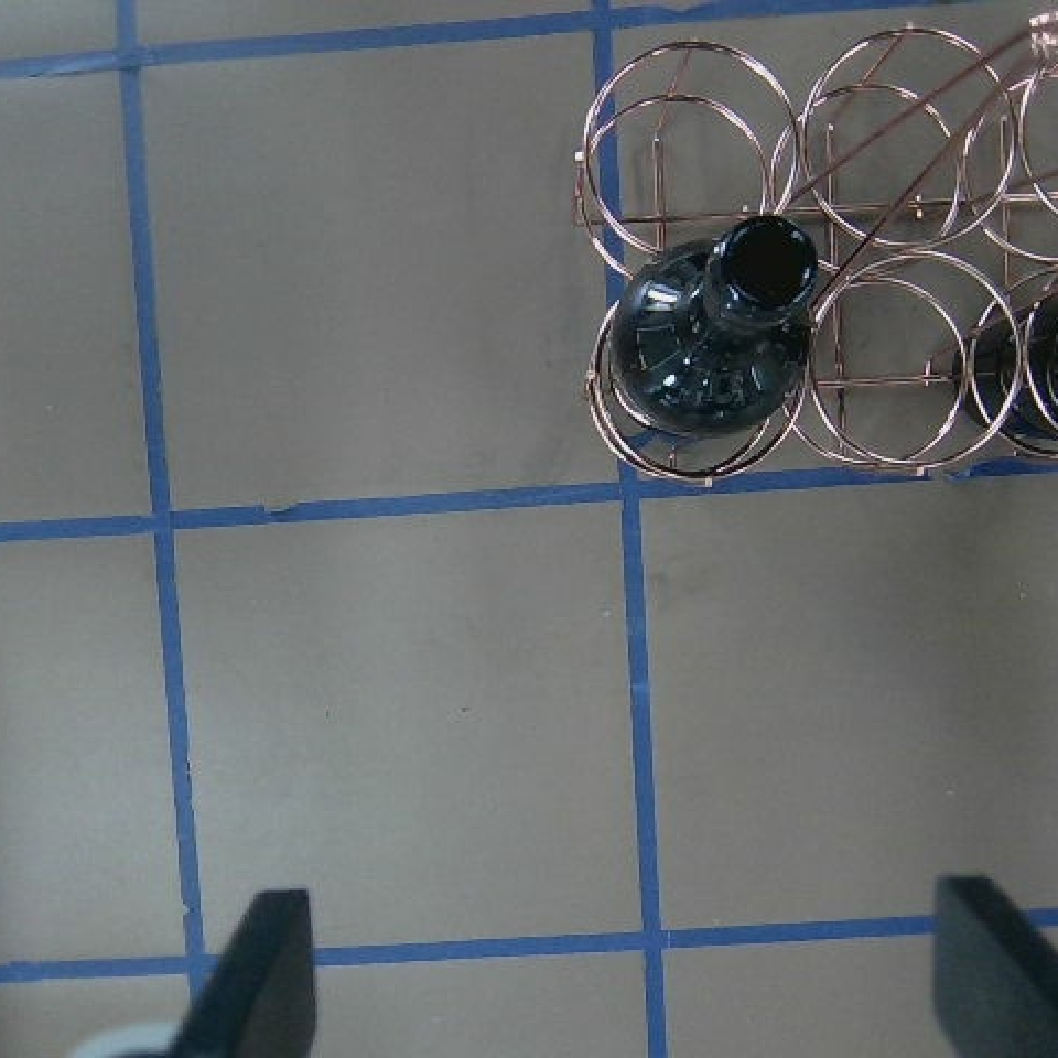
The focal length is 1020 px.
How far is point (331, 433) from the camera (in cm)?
52.7
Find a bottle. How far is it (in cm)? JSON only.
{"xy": [728, 362], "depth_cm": 34.1}
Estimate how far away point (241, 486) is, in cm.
53.0
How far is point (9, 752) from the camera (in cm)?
54.0
